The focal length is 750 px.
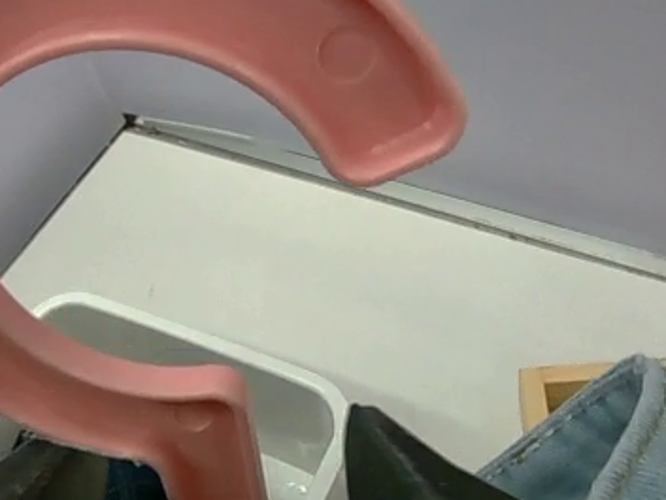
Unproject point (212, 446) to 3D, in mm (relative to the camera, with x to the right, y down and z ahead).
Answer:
(-18, 29, 108)

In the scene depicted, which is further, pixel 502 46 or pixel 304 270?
pixel 304 270

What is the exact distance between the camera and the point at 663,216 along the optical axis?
66.5cm

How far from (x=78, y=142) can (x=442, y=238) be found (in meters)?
0.497

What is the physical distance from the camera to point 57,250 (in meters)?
0.826

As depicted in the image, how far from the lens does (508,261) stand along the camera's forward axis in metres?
0.705

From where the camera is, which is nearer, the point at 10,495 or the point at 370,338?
the point at 10,495

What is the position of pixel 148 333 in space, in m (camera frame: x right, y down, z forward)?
(-0.135, 0.060, 0.530)

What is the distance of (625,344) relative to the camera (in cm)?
63.2

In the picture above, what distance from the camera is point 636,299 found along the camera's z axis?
658 millimetres

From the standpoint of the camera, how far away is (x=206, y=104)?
0.878 m

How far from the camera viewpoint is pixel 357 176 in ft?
0.316

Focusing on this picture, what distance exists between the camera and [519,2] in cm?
57.6

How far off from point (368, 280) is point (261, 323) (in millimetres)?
110

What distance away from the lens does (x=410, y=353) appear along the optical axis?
0.662 metres

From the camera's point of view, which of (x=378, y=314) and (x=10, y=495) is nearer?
(x=10, y=495)

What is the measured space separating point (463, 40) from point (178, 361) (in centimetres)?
34.0

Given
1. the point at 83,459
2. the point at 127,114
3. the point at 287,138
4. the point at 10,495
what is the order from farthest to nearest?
the point at 127,114, the point at 287,138, the point at 83,459, the point at 10,495

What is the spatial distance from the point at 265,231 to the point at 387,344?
19.4cm

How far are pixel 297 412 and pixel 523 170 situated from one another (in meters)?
0.335

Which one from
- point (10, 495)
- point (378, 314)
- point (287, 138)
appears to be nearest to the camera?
point (10, 495)

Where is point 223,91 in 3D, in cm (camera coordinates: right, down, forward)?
(-12.4, -17.7, 84.1)
